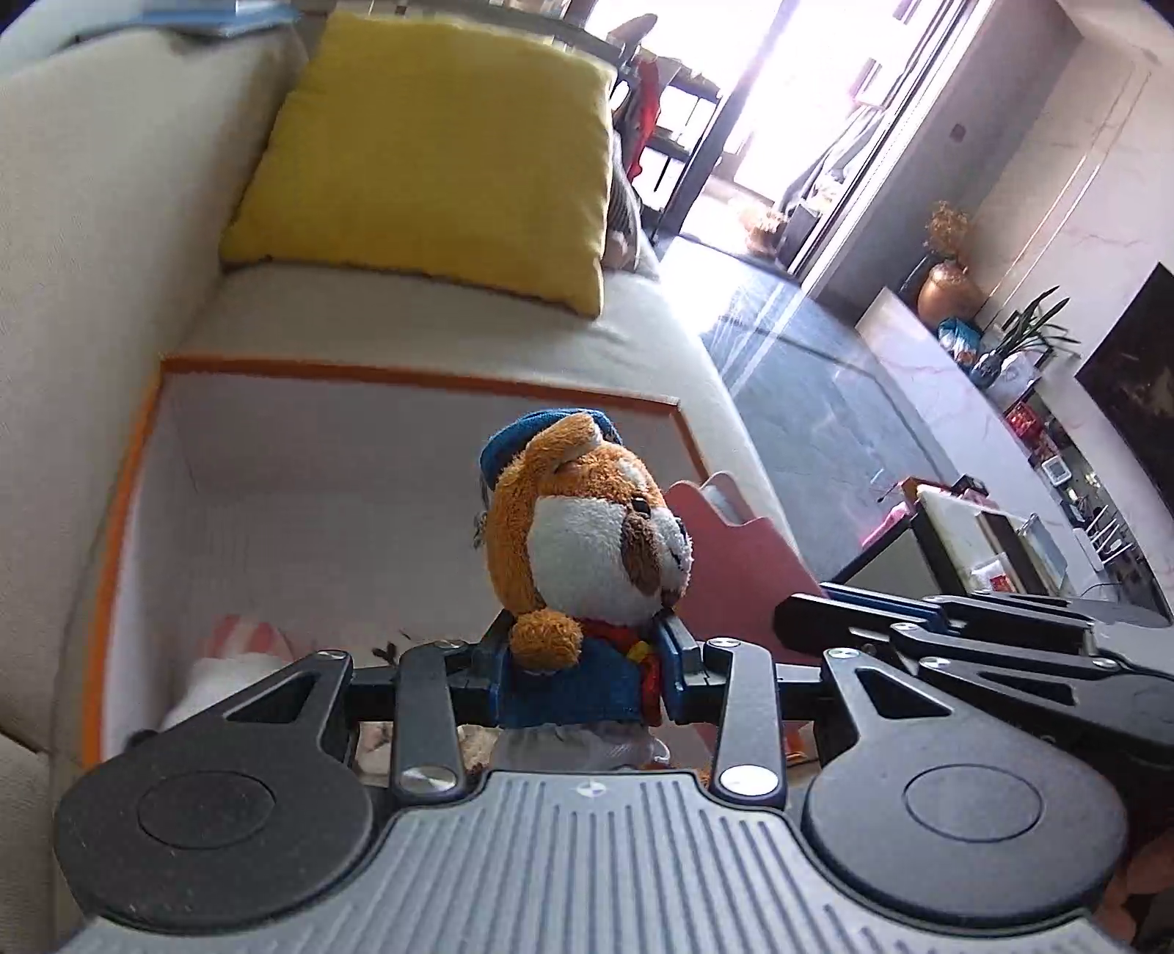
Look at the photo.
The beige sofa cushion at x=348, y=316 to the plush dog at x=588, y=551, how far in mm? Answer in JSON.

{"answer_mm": 434}

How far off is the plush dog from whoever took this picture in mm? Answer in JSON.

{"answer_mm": 124}

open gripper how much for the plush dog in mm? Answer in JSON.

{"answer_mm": 50}

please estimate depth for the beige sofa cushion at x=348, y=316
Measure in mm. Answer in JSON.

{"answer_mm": 454}

